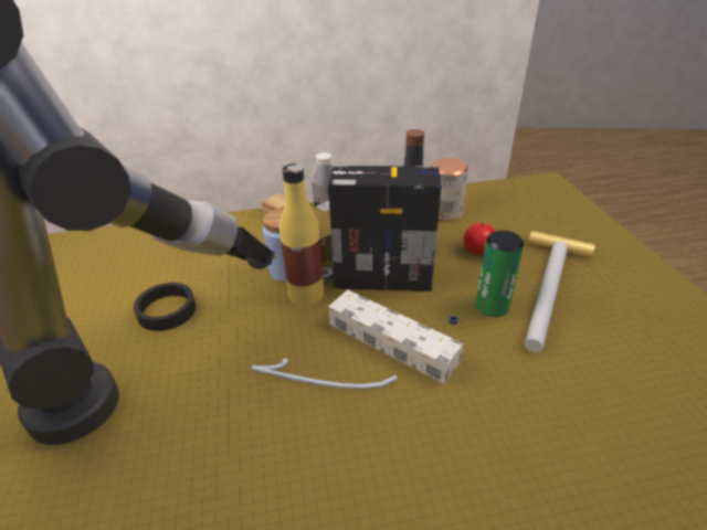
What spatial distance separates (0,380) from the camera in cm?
67.9

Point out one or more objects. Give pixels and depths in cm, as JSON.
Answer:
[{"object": "box", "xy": [397, 336], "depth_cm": 67.6}, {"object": "can", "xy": [498, 273], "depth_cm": 70.3}]

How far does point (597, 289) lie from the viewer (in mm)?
806

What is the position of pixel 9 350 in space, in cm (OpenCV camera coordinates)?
(-38.3, 9.5, 53.6)

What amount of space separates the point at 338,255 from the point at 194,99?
0.609 m

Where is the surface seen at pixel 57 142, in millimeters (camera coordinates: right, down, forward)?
(-265, -110, 433)

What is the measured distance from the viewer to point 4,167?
0.438 metres

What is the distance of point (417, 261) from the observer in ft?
2.540

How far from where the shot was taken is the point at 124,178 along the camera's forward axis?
1.533ft

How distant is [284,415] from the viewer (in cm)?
62.2

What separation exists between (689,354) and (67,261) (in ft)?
3.442

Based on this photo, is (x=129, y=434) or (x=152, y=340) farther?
(x=152, y=340)

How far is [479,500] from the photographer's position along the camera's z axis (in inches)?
20.78

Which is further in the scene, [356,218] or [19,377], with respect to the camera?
[356,218]

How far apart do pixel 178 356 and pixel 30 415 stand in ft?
0.620

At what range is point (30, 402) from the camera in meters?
0.542

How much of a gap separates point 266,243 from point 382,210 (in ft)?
0.683

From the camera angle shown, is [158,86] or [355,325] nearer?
[355,325]
